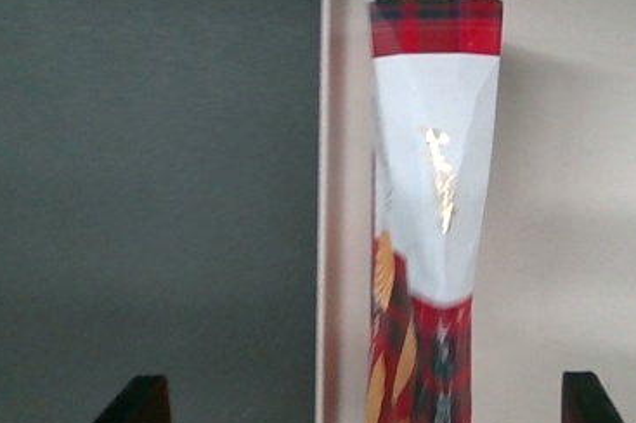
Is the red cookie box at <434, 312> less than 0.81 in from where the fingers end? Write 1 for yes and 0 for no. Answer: 0
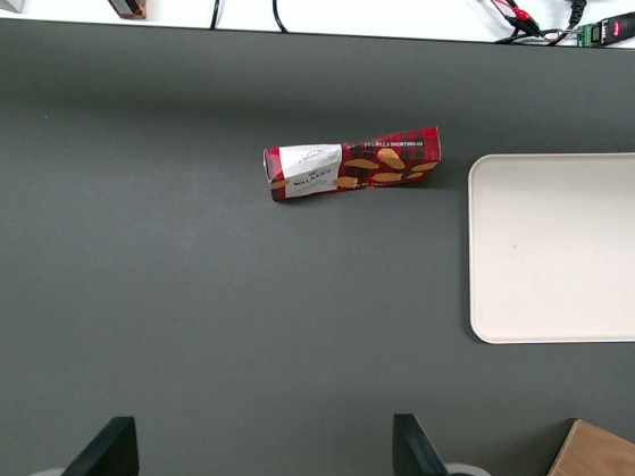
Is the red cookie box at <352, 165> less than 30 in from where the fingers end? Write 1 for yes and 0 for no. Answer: 1
